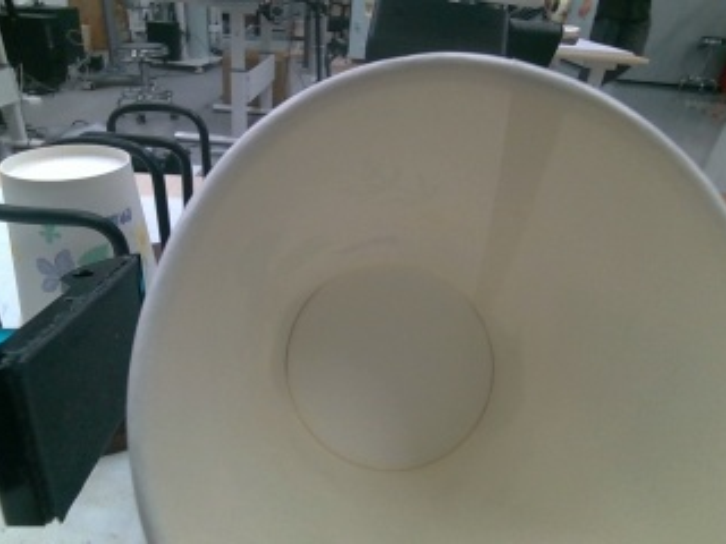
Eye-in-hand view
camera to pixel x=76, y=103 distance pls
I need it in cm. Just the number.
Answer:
304.9
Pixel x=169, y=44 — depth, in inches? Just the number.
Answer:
135.0
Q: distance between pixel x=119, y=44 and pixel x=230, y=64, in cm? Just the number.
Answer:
128.1
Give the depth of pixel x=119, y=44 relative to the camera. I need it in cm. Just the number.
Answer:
339.6
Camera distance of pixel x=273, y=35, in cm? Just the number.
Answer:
322.8
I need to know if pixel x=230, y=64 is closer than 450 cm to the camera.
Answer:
yes
